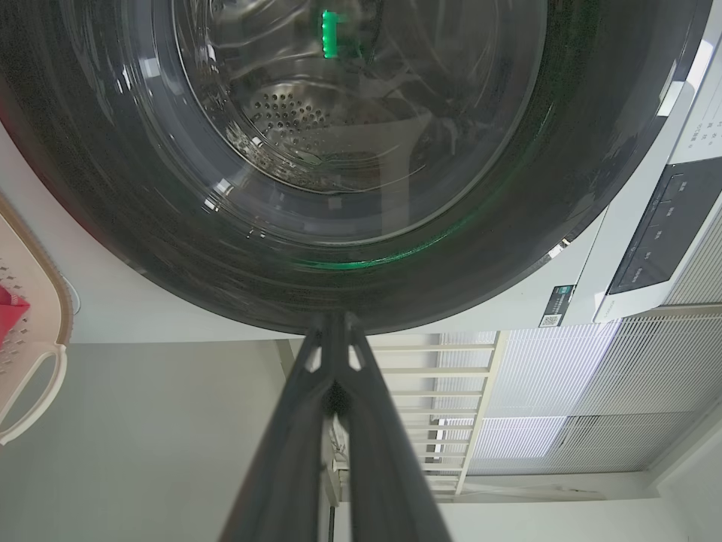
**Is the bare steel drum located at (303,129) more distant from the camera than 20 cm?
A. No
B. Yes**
B

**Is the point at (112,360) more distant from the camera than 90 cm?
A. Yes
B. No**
B

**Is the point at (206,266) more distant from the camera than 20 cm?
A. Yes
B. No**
A

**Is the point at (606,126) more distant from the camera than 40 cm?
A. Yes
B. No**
B

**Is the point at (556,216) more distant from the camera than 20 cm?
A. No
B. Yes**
B

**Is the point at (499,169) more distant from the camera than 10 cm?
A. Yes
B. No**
A

